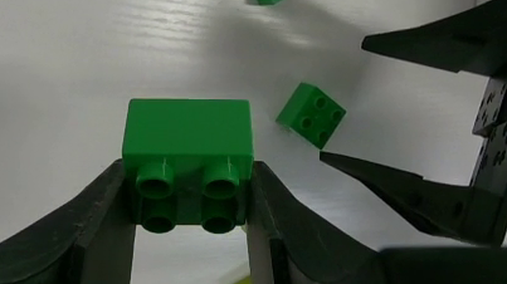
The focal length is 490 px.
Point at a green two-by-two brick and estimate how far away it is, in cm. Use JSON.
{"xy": [188, 147], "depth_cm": 11.7}
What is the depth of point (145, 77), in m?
0.294
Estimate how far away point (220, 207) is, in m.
0.127
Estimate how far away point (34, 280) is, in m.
0.063
